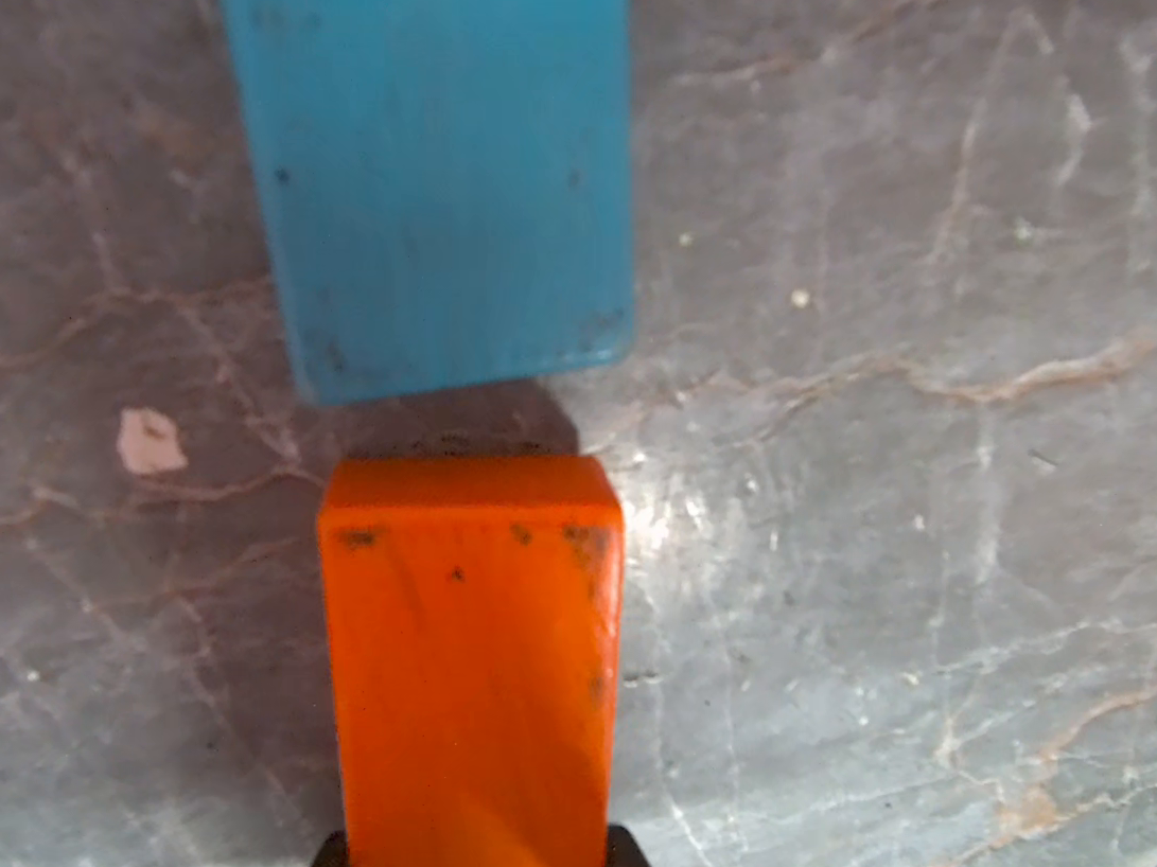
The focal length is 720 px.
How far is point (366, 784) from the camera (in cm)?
7.5
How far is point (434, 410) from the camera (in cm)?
7.8
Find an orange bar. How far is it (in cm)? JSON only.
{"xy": [468, 551], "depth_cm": 6.6}
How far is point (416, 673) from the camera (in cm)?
7.0
